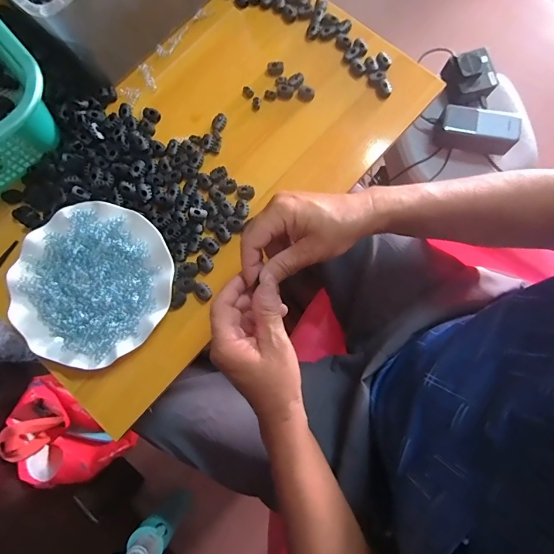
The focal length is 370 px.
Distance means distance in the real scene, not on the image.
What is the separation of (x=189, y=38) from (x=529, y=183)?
0.457 m

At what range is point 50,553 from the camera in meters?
0.590

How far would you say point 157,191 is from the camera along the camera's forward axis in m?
0.460

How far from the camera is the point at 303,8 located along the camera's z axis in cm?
50.8

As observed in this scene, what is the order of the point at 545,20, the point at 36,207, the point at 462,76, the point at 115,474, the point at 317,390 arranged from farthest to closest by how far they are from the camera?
the point at 545,20
the point at 115,474
the point at 462,76
the point at 317,390
the point at 36,207

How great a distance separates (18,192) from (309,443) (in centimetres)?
45.8

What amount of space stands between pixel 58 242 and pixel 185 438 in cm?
28.3

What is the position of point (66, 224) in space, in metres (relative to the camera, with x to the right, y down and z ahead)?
(-0.247, -0.062, 0.436)

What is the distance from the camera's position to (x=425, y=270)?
488 mm

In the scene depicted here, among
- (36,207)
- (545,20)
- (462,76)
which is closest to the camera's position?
(36,207)

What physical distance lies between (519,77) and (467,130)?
0.873m

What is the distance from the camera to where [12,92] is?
0.499m

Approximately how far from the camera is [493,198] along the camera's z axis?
0.345m

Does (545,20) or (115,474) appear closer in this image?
(115,474)

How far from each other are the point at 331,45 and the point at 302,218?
31.8 cm

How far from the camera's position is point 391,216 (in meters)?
0.340

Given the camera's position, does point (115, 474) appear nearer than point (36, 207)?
No

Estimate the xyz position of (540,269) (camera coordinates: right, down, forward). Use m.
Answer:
(0.317, -0.009, 0.447)

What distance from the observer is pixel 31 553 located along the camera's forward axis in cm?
56.5

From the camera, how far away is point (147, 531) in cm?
64.7

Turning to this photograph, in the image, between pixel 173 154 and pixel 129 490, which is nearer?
pixel 173 154

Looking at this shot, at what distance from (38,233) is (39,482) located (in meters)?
0.498

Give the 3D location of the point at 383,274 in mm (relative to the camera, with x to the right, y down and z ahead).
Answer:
(143, -4, 498)
